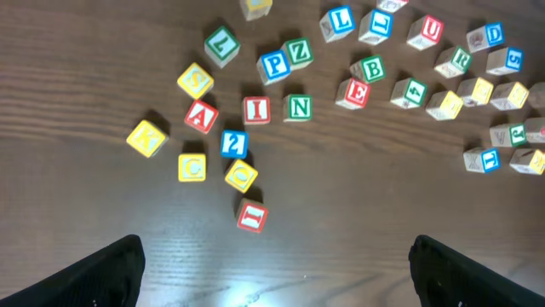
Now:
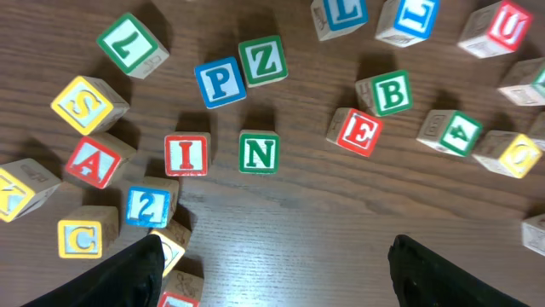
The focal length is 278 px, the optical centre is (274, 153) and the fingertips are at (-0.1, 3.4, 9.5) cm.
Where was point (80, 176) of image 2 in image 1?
[193, 125]
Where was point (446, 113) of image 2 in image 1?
[405, 80]
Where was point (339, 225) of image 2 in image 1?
[348, 161]
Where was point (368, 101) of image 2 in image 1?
[359, 75]
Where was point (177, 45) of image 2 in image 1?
[242, 47]
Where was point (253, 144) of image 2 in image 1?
[296, 101]
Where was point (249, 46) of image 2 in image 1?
[291, 43]
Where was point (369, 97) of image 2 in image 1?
[360, 72]
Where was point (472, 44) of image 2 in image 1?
[414, 41]
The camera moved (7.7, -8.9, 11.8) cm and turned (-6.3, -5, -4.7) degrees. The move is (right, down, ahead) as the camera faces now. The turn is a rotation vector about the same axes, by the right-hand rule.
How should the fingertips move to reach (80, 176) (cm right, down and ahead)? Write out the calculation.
Match in image 1: (193, 125)
Lens distortion: small
Without the rotation = (193, 125) rotated by (6.3, 5, 4.7) degrees = (221, 89)
Disparity in x = 221 − 80 = 141 px
Pixels from centre = 221 − 274 = -53 px
Depth = (focal length × move right − pixels from centre × move ahead) / disparity = (278 × 7.7 − (-53) × 11.8) / 141 = (2140.6 − (-625.4)) / 141 = 2766 / 141 = 19.6 cm
Right of the camera ≈ -13.9 cm
Down from the camera ≈ 1.6 cm
Offset = (right, down, depth) − fingertips = (-13.9, 1.6, 19.6) − (-0.1, 3.4, 9.5) = (-13.8, -1.8, 10.1) cm
Between the fingers? no
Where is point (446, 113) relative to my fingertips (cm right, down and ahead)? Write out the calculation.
Match in image 1: (405, 80)
Lens distortion: small
Without the rotation = (405, 80) rotated by (6.3, 5, 4.7) degrees = (449, 55)
Disparity in y = 55 − 113 = -58 px
Pixels from centre = 55 − 153 = -98 px
Depth = (focal length × move down − pixels from centre × move ahead) / disparity = (278 × (-8.9) − (-98) × 11.8) / (-58) = (-2474.2 − (-1156.4)) / (-58) = -1317.8 / (-58) = 22.7 cm
Right of the camera ≈ 14.3 cm
Down from the camera ≈ -3.3 cm
Offset = (right, down, depth) − fingertips = (14.3, -3.3, 22.7) − (-0.1, 3.4, 9.5) = (14.4, -6.7, 13.2) cm
Between the fingers? no
